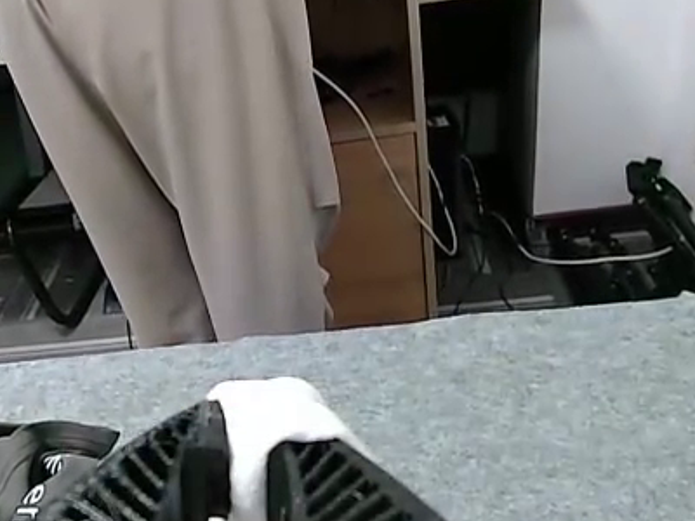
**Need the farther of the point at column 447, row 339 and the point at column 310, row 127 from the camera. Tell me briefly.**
It would be the point at column 310, row 127.

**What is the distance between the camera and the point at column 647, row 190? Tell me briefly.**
The point at column 647, row 190 sits about 1.77 metres away.

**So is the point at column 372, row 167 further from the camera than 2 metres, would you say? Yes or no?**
no

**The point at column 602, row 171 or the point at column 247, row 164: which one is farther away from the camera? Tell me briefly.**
I think the point at column 602, row 171.

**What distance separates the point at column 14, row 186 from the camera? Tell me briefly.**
The depth is 1.71 metres.

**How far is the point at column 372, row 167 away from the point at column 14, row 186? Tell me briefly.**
It comes to 0.90 metres.

